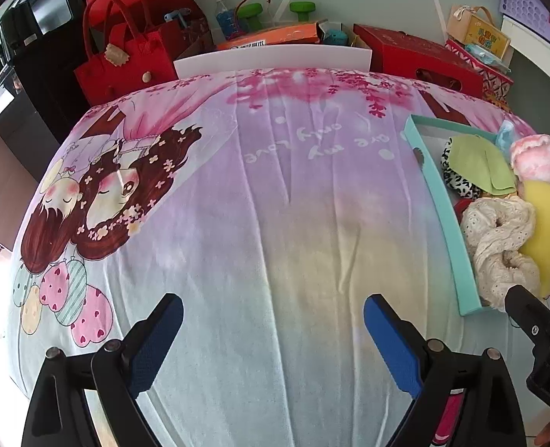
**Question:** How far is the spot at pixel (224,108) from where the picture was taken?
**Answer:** It's roughly 296 millimeters from the lens.

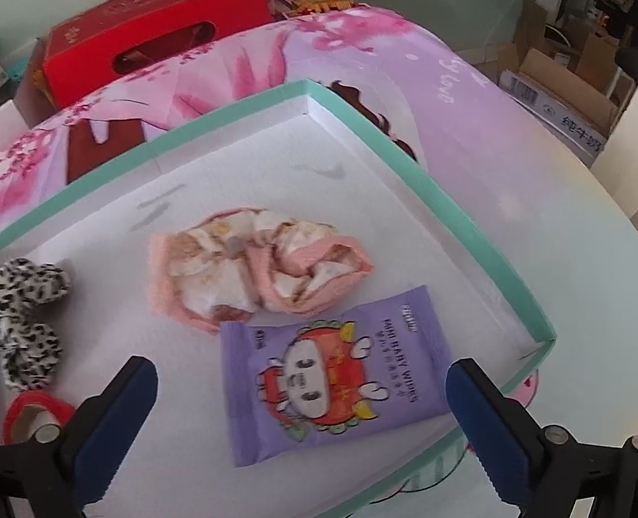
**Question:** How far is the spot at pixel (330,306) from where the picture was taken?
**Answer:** It's roughly 158 millimeters from the lens.

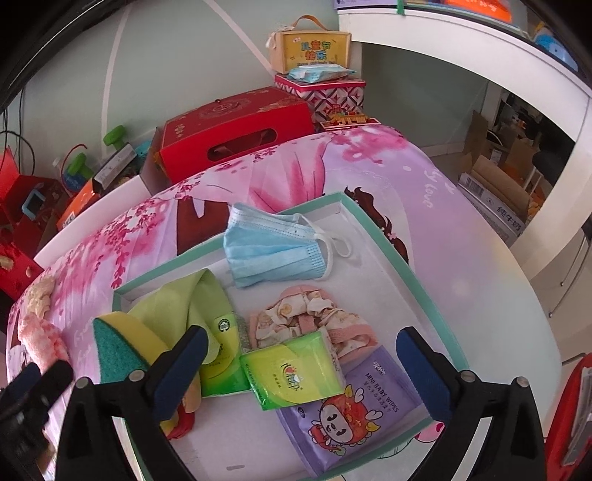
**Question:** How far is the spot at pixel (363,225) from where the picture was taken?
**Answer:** It's roughly 225 millimeters from the lens.

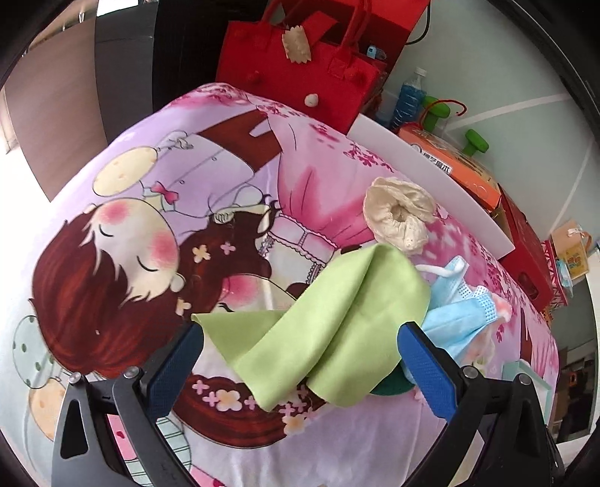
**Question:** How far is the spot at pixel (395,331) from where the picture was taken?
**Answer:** It's roughly 122 millimeters from the lens.

